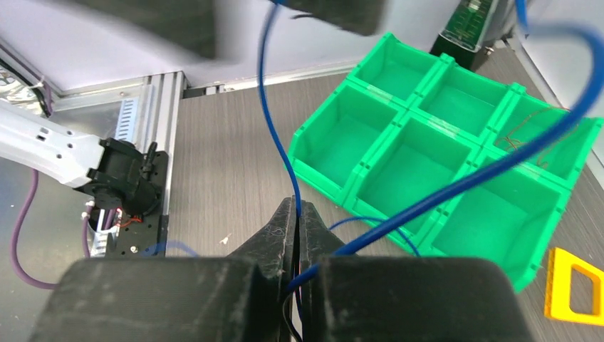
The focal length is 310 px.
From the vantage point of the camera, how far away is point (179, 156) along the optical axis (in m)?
0.588

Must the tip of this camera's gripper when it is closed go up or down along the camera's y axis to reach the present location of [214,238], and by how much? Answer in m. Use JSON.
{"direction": "down", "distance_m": 0.092}

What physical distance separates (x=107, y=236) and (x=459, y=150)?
58.3 centimetres

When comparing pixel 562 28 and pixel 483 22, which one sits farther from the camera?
pixel 562 28

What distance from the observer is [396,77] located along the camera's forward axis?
609 millimetres

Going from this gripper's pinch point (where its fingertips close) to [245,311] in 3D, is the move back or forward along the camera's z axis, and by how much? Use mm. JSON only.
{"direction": "back", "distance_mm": 111}

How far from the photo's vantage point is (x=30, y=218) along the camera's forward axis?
1.816ft

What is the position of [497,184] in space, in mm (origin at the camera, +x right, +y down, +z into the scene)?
(296, 18, 467)

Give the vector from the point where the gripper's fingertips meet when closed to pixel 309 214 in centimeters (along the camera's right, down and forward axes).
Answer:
(0.5, 0.0, -2.8)

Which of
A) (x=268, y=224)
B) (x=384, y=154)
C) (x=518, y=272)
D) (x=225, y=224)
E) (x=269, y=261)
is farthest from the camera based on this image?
(x=225, y=224)

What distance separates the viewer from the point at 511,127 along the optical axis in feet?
1.767

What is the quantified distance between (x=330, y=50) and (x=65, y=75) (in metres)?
0.584

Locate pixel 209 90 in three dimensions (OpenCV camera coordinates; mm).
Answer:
(-211, -183, 685)

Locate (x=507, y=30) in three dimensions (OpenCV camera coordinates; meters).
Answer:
(0.439, -0.304, 0.656)

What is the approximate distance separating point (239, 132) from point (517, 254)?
491mm

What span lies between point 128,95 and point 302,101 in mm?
388

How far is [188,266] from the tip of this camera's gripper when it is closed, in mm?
116

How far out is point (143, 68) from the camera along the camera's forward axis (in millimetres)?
675

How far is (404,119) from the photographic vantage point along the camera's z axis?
480mm

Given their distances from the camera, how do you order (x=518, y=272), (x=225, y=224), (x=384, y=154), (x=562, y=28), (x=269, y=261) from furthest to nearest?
(x=562, y=28) → (x=225, y=224) → (x=384, y=154) → (x=518, y=272) → (x=269, y=261)

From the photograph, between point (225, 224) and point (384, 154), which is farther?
point (225, 224)

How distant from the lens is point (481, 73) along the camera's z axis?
2.006 feet

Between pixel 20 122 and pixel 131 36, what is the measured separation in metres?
0.338

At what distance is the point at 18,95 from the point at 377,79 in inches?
29.79

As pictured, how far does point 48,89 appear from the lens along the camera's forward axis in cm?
66.4

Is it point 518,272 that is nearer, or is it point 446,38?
point 518,272

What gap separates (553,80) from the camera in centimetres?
58.5
